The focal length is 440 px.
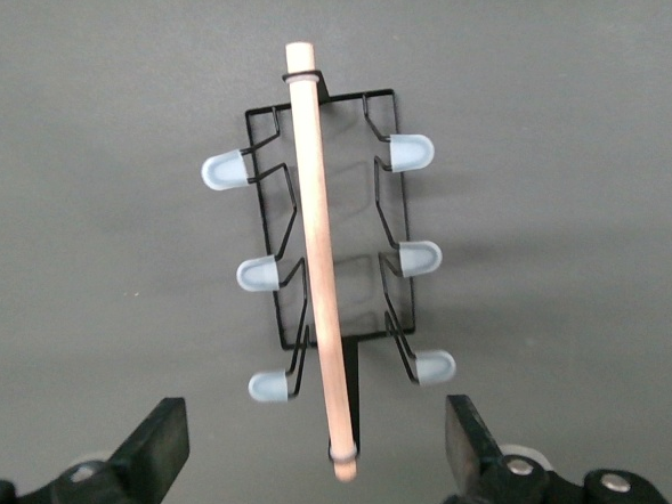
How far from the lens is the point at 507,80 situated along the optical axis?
378 millimetres

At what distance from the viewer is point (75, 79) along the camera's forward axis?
0.384 m

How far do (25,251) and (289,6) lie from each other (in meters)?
0.329

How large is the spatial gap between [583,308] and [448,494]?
24.5cm

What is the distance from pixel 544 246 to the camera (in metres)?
0.410

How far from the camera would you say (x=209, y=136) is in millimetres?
393

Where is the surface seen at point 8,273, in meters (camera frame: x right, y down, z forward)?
(-0.311, 0.020, 0.424)

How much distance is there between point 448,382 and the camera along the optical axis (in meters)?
0.442

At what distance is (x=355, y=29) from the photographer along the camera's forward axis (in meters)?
0.372

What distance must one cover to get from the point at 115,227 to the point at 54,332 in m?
0.128

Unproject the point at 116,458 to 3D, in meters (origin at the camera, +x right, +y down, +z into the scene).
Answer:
(-0.058, 0.055, 0.116)

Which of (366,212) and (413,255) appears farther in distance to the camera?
(366,212)

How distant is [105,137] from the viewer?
39.5 centimetres

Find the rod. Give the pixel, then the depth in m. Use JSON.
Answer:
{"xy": [318, 265], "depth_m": 0.241}

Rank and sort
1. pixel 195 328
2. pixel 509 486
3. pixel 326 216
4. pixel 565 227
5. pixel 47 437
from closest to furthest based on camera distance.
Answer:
pixel 509 486 < pixel 326 216 < pixel 565 227 < pixel 195 328 < pixel 47 437

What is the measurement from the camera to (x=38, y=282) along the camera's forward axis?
426mm

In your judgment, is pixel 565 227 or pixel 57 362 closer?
pixel 565 227

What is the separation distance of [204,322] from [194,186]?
5.16 inches
